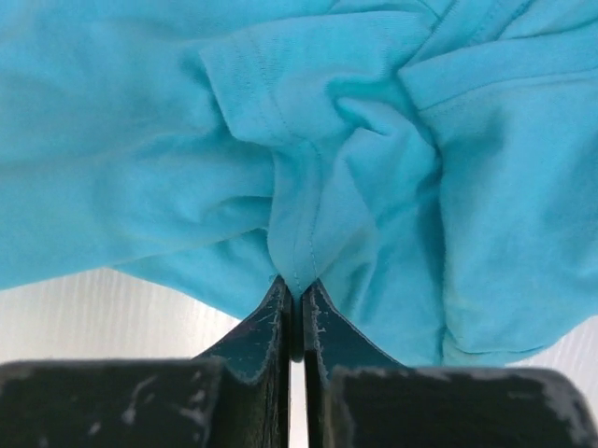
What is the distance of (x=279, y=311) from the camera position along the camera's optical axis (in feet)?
0.339

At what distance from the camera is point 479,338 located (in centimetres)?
15.2

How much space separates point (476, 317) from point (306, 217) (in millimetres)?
73

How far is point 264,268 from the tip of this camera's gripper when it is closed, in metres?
0.024

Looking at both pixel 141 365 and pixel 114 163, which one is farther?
pixel 114 163

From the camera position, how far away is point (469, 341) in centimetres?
15.3

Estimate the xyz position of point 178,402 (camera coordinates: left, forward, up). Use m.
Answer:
(0.010, 0.032, -0.014)

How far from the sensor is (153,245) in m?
0.156

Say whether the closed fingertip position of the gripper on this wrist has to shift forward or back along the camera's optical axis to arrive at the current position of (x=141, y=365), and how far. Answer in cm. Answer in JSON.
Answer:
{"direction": "back", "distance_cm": 11.4}

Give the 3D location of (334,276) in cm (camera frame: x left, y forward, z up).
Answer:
(-1.3, 14.8, -1.9)

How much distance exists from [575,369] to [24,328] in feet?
0.856

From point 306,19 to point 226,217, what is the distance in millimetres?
80

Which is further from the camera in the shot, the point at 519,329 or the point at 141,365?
the point at 519,329

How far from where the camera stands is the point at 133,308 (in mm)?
186

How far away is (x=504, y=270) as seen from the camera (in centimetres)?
14.5

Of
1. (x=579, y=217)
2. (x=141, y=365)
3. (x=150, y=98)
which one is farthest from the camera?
(x=150, y=98)

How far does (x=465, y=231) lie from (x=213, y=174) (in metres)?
0.094

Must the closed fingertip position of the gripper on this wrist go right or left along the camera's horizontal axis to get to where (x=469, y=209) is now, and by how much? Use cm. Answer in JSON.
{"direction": "right", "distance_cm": 6.0}

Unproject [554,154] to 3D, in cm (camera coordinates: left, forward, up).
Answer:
(-9.0, 13.8, 2.4)

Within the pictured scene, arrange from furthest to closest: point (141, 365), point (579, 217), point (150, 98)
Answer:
point (150, 98)
point (579, 217)
point (141, 365)

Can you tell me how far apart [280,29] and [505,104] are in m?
0.084

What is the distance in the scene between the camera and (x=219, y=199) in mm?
153

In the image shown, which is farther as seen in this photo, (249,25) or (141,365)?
(249,25)

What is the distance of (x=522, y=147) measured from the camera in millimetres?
136

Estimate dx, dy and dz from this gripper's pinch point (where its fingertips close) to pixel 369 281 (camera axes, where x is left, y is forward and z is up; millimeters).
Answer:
(-27, 9, -1)

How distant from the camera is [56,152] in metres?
0.158

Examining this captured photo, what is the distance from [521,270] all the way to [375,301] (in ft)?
0.181
